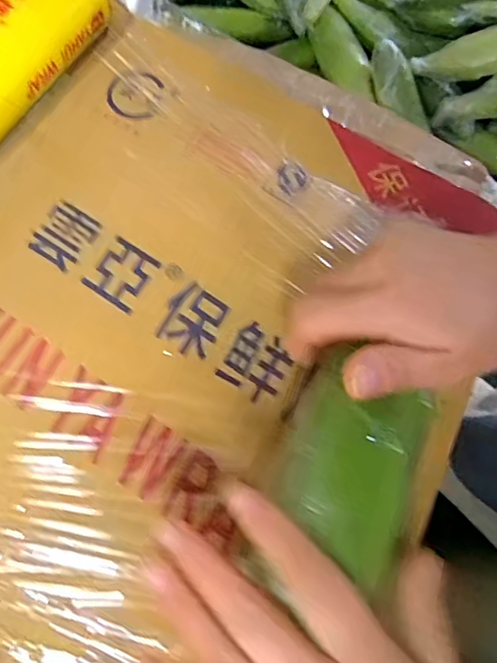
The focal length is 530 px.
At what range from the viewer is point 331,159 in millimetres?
369

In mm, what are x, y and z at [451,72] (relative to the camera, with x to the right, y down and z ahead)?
(248, -316, 627)

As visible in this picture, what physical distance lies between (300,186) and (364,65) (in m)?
0.359

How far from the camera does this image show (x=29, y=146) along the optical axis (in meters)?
0.337

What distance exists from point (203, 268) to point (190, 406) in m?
0.082

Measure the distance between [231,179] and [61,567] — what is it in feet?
0.790

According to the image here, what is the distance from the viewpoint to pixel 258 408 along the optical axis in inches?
12.84

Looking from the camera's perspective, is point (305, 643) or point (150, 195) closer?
point (305, 643)

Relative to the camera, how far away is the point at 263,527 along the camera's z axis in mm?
257

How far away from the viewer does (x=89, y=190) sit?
330 mm

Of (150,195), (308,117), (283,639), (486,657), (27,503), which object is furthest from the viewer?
(486,657)

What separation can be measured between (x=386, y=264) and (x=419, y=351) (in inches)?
1.71

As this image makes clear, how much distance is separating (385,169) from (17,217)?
0.254m

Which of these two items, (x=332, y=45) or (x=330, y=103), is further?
(x=332, y=45)

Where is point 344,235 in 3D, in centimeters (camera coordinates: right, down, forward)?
(6.2, -6.6, 35.5)

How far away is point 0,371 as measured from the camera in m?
0.301

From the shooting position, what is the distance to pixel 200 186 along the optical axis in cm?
34.7

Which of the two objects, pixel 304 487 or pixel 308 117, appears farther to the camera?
pixel 308 117

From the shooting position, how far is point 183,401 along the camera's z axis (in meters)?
0.319

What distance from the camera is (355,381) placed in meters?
0.245

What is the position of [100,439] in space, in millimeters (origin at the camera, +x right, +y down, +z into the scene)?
(-82, 55, 305)

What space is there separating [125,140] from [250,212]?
0.331ft

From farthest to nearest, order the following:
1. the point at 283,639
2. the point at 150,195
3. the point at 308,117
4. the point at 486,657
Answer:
the point at 486,657, the point at 308,117, the point at 150,195, the point at 283,639
